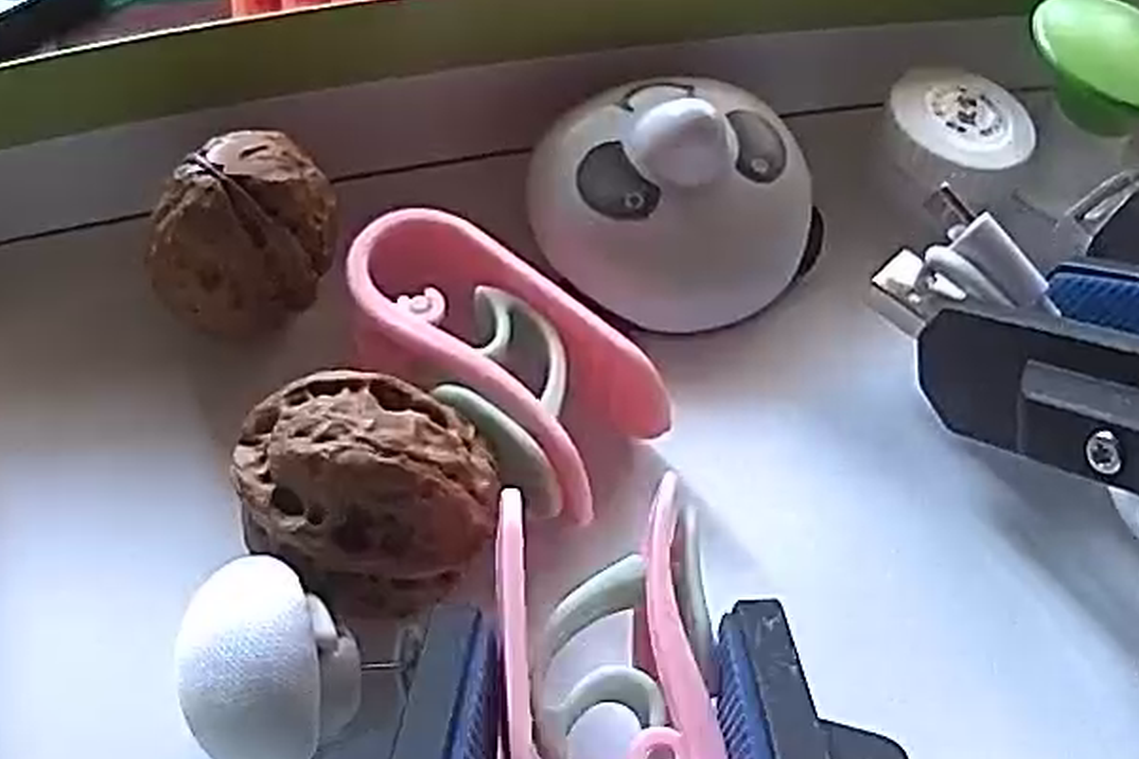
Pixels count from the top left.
### Which side of the image centre has room free of the walnut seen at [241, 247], left or right?
right

### In the image, which direction should the pink clip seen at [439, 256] be nudged to increase its distance from the walnut, left or right?
right

